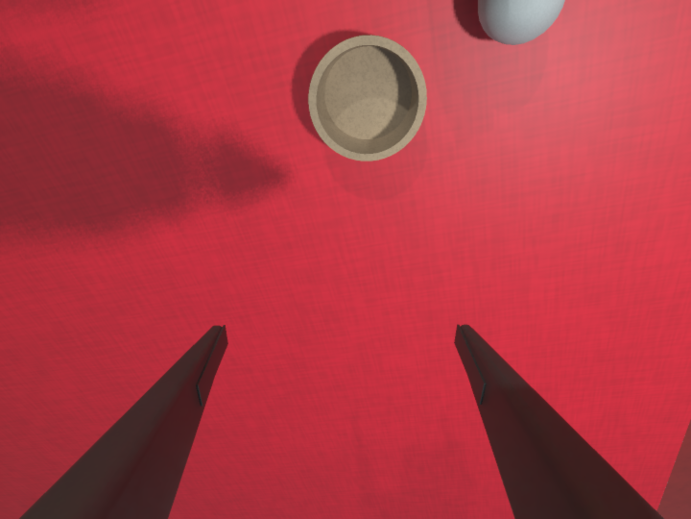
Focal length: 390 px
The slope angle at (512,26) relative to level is 40 degrees.
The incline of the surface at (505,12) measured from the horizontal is 37 degrees.
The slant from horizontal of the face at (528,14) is 21 degrees.
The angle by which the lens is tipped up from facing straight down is 33 degrees.
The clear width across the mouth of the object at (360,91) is 2.2 inches.
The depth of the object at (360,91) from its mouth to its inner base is 0.9 inches.
